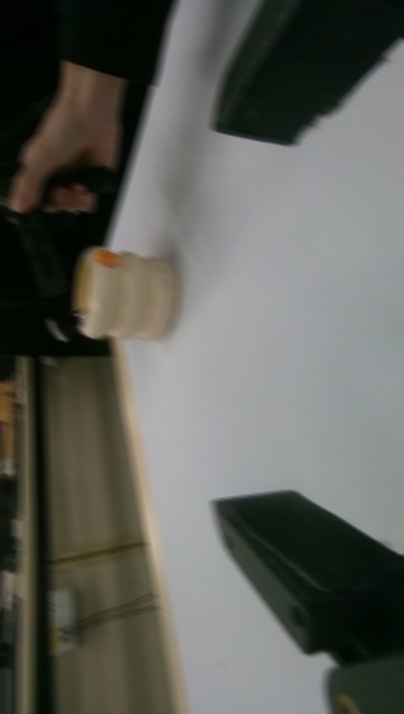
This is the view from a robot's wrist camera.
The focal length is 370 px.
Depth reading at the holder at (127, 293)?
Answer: 388 mm
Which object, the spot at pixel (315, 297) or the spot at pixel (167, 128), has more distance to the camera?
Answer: The spot at pixel (167, 128)
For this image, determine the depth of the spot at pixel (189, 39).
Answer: 422 mm
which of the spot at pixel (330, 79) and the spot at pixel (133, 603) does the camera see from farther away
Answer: The spot at pixel (133, 603)
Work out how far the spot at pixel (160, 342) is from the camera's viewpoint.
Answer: 461 mm
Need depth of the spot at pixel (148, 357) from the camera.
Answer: 493 mm
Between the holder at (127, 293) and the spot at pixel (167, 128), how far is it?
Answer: 245 mm
